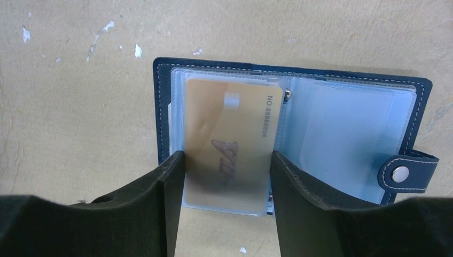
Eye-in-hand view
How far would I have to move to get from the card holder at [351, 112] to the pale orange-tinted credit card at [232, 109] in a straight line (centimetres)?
6.9 cm
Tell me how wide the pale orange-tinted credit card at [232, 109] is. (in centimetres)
5.3 cm
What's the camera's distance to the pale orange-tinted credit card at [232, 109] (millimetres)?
131 mm
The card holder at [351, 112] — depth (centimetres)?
13.4 cm
